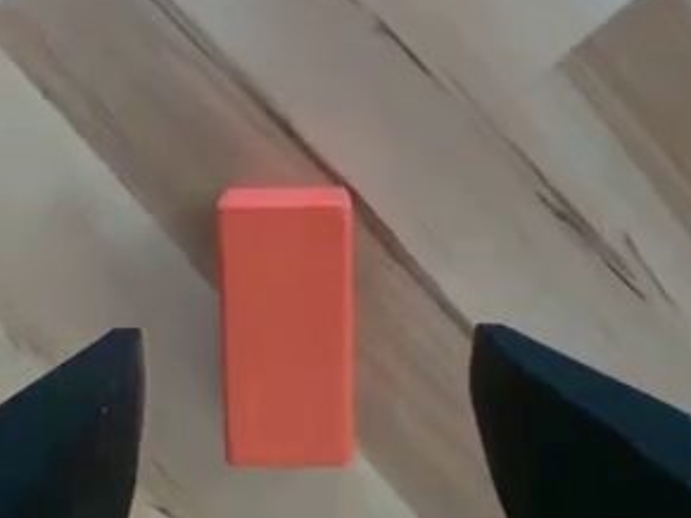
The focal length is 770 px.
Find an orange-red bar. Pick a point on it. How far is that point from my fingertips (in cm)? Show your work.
Where the fingertips would meet: pixel (317, 357), depth ≈ 10.9 cm
Orange-red bar: pixel (288, 324), depth ≈ 17.0 cm
Ahead = object depth - fingertip depth = 17.0 - 10.9 = 6.1 cm
Right of the fingertips ≈ -0.1 cm
Down from the fingertips ≈ 0.3 cm
Total distance = sqrt(ahead^2 + right^2 + down^2) = sqrt(6.1^2 + (-0.1)^2 + 0.3^2) = 6.1 cm
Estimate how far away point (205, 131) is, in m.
0.20
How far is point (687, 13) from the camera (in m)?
0.18
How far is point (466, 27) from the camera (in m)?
0.19
